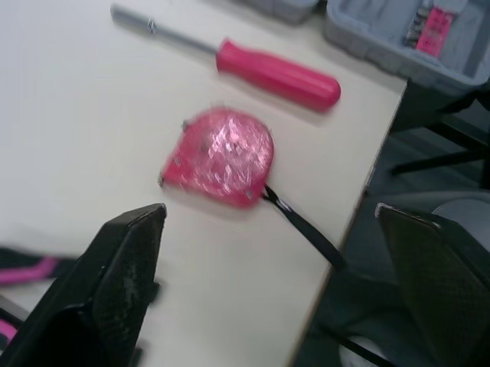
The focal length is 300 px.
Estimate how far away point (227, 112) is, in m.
0.19
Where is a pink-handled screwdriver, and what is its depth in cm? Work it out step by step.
Location: (307, 87)
Opposite edges: (218, 69), (230, 40)
Span in pixels = √((230 − 218)² + (69 − 40)²) = 31 px
Real span ≈ 2.1 cm
Distance = focal length × real span ÷ span in pixels = 300 × 2.1 ÷ 31 = 20.3 cm
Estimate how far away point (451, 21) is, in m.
0.23
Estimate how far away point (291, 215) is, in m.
0.19
